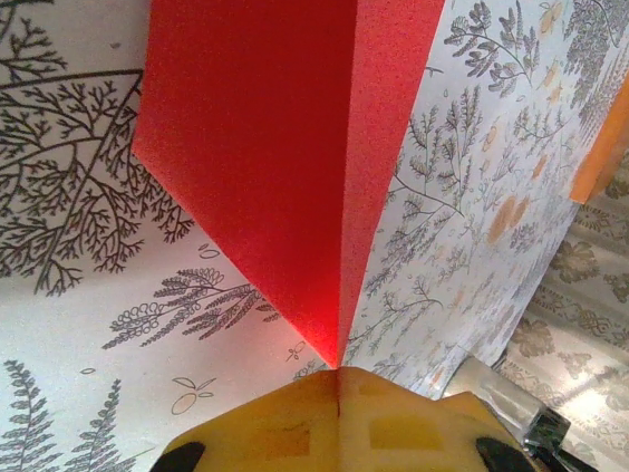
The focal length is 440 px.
Query: Estimate how far the folded red paper at pixel (x=261, y=108) sits to the left or right of the gripper tips. Answer in a sentence.
Result: My estimate is 0.013 m left.
Query: From the gripper's perspective, how far above or below its aim is the folded red paper at pixel (x=261, y=108)? Tell me briefly.
Result: Around 0.059 m up, I think.
